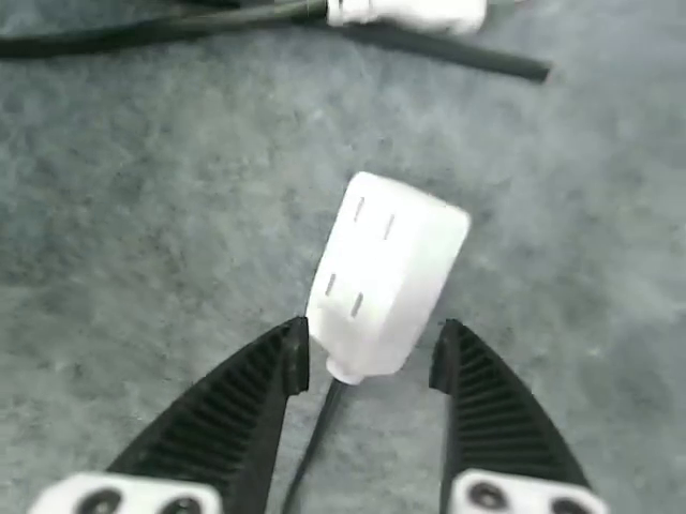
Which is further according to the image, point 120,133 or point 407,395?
point 407,395

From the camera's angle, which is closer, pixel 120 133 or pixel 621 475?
pixel 120 133

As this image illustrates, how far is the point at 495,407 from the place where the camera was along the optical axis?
0.313ft

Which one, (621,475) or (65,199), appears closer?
(65,199)

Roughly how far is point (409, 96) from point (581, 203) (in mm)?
61

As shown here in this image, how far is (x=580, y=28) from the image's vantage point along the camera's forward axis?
134mm

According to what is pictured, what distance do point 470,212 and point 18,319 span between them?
0.139m

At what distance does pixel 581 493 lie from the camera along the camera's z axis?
75 millimetres

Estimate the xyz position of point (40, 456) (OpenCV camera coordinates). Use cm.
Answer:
(-10.1, 6.4, 15.6)

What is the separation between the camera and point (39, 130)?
13.3 cm

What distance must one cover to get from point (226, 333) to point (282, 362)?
46mm

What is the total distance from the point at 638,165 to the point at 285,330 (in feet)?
0.372

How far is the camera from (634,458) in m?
0.167

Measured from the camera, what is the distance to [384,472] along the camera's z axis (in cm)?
16.3

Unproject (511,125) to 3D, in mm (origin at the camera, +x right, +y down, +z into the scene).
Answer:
(45, -38, 139)

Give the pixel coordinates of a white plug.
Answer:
(407,13)

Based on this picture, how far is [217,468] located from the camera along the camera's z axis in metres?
0.081

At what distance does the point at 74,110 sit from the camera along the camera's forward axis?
13.3cm
